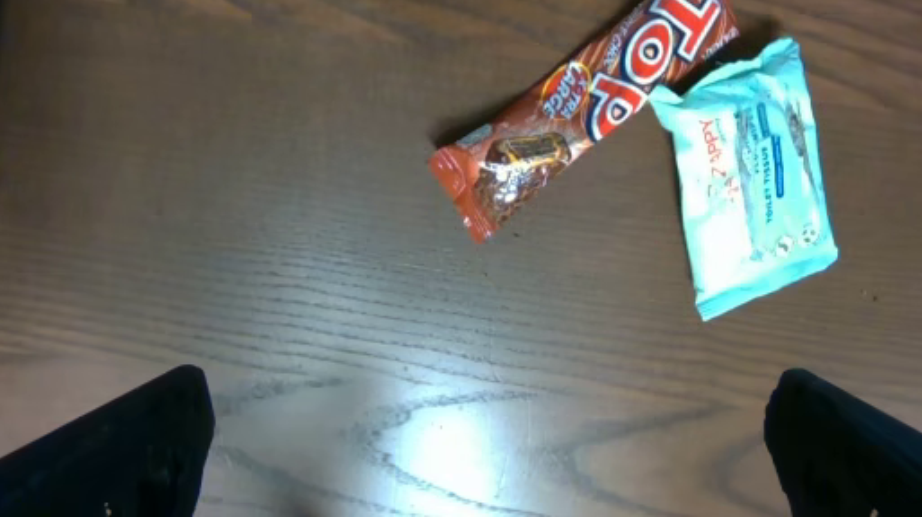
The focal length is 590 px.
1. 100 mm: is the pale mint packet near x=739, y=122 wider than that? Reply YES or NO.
NO
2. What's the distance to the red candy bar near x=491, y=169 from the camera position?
283 mm
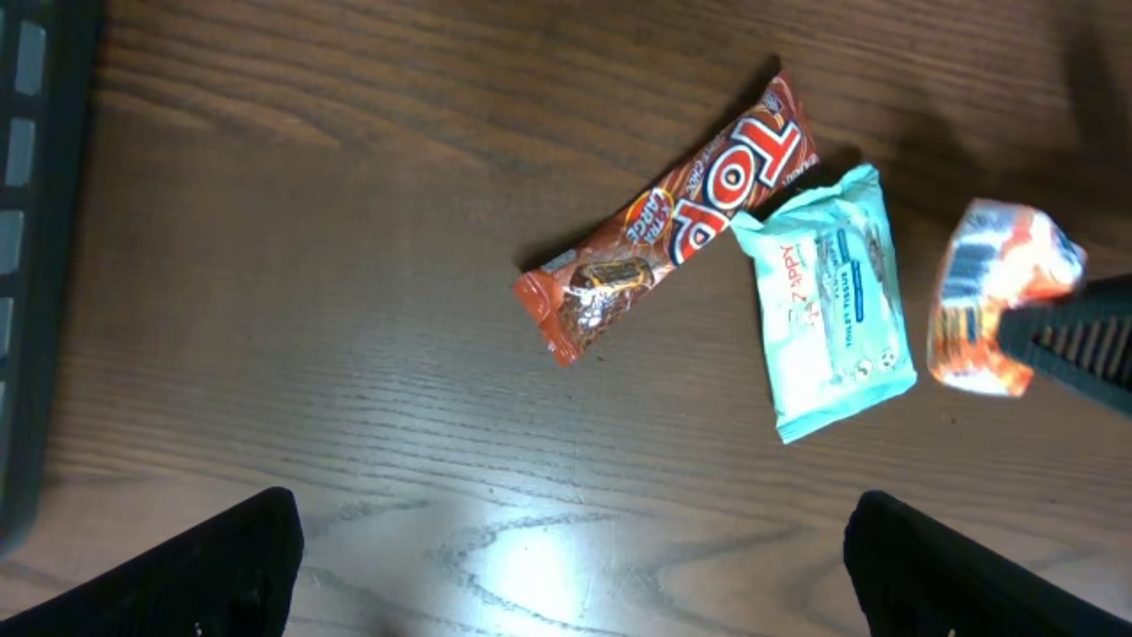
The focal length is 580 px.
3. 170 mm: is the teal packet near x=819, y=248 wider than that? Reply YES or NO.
NO
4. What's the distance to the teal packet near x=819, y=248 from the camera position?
279 mm
